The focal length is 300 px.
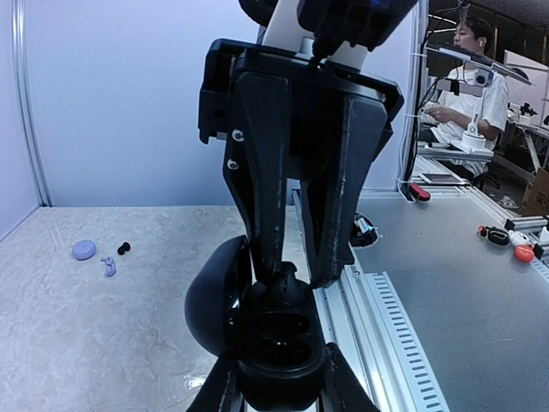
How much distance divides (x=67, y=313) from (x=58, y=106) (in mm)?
565

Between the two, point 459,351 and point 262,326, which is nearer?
point 262,326

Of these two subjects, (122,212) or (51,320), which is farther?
(122,212)

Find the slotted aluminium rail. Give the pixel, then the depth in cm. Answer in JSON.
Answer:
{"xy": [377, 318], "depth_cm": 38.3}

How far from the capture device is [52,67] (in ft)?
1.904

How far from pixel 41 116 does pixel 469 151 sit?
1545mm

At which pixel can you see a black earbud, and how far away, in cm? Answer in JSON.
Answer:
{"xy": [289, 281], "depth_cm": 9.8}

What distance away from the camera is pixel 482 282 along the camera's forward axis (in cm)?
42.9

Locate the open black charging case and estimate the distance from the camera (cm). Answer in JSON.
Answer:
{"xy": [279, 339], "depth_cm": 7.8}

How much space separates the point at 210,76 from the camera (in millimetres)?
133

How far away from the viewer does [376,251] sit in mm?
529

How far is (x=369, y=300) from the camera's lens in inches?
16.36

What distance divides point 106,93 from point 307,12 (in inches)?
28.37

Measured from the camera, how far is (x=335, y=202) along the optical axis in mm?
109

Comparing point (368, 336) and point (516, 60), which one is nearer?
point (368, 336)

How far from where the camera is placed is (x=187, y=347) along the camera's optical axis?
0.339 meters

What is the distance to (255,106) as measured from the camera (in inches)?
4.41

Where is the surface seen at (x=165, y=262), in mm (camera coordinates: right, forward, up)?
(-190, 495, -96)

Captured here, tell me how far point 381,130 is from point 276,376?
0.103 meters

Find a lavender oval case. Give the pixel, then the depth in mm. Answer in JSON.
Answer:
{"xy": [82, 249], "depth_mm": 490}

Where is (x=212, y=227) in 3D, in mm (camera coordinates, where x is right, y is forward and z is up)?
(-127, 602, -43)

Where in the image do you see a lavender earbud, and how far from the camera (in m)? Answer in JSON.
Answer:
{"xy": [108, 267], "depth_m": 0.463}
